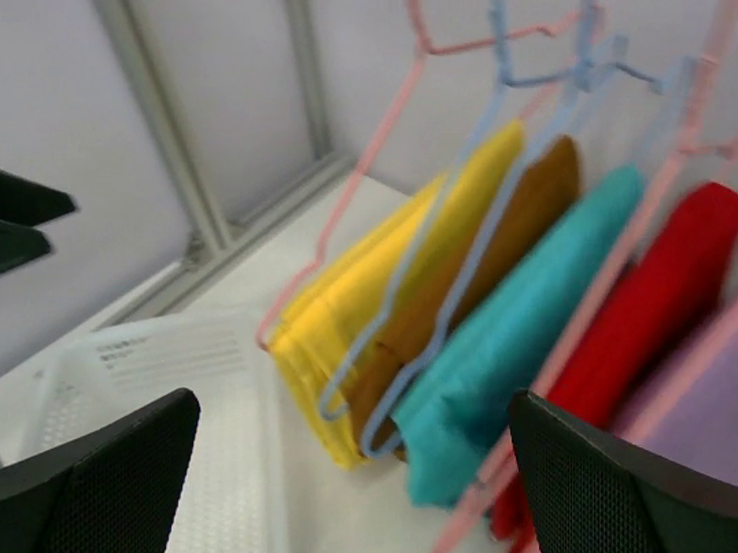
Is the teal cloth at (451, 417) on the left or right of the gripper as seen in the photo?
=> right
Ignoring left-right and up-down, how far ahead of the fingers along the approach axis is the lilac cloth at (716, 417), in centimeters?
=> around 6.9 cm
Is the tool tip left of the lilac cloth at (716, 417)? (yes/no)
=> yes
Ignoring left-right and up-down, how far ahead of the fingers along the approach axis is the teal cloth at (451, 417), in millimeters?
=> around 81 mm
